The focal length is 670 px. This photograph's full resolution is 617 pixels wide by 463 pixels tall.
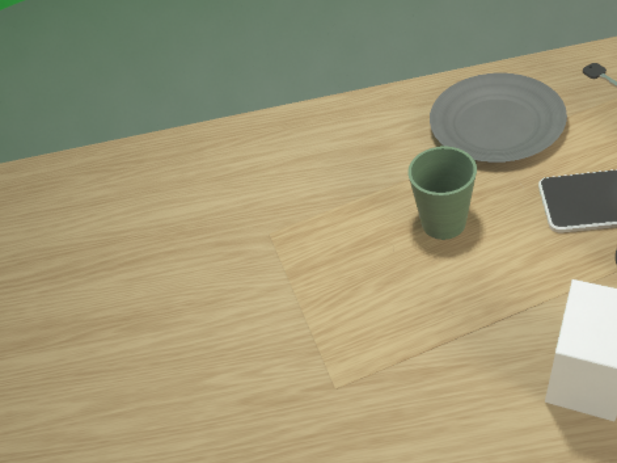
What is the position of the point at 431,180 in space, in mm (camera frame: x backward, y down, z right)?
(-694, -53, 128)

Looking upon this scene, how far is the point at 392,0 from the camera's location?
2111mm

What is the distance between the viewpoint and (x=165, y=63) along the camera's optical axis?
2111mm

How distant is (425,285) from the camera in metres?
0.663

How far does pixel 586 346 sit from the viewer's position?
0.500 meters

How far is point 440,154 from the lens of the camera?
2.208 ft

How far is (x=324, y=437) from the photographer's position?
1.908ft

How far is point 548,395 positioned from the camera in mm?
555

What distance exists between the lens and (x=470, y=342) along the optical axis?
0.615 metres

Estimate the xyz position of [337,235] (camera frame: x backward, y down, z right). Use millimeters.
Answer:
(-725, 4, 31)

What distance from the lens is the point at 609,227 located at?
2.183 ft

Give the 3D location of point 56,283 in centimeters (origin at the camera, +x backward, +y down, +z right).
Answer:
(-75.3, 5.9, -28.2)
